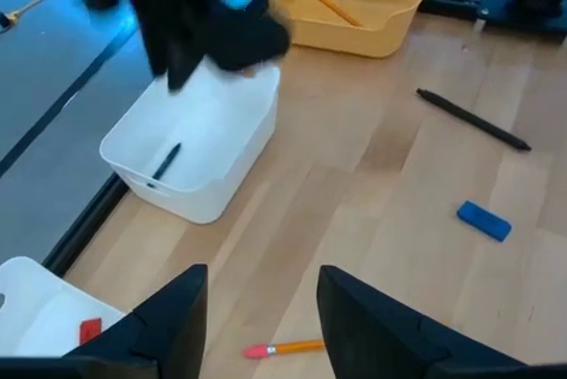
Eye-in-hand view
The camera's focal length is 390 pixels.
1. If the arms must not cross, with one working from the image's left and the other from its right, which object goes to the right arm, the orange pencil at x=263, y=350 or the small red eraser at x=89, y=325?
The orange pencil
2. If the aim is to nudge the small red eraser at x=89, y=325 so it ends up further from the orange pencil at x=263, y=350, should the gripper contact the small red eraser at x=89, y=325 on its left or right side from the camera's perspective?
Right
